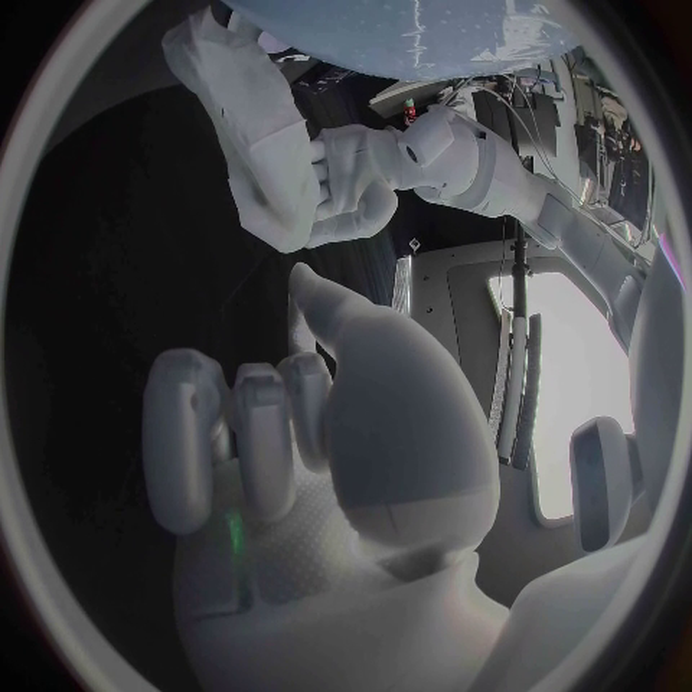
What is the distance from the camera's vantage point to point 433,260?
2.445 m

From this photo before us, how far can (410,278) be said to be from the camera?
2446 millimetres

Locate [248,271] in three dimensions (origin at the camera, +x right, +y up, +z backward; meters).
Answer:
(-0.296, 0.192, -0.570)

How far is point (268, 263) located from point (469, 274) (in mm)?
2225

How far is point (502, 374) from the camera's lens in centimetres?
43.1

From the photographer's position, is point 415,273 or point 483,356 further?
point 415,273

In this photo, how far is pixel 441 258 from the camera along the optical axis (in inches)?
93.05

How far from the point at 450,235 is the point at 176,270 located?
9.854ft

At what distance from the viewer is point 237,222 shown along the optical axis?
0.521m

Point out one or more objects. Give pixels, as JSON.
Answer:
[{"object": "mask", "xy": [238, 121]}]

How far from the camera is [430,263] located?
243.8cm

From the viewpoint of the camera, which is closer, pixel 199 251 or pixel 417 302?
pixel 199 251

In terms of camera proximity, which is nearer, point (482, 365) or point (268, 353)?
point (268, 353)

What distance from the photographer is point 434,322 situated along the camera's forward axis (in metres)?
1.813

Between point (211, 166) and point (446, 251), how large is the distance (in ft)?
9.268

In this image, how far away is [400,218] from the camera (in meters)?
2.526

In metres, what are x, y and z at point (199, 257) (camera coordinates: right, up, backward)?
(-0.373, 0.188, -0.416)

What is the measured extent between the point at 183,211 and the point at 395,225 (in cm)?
282.0
